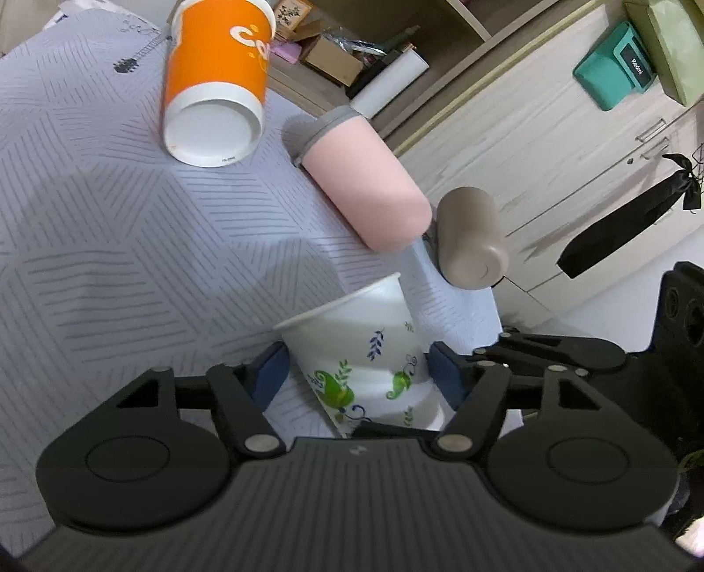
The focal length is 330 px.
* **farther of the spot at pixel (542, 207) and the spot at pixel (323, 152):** the spot at pixel (542, 207)
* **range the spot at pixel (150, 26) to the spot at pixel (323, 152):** 0.22 m
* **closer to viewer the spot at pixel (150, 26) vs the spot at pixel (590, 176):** the spot at pixel (150, 26)
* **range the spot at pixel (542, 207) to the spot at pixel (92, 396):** 0.86 m
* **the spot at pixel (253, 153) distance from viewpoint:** 0.22 m
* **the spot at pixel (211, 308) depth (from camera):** 0.15 m
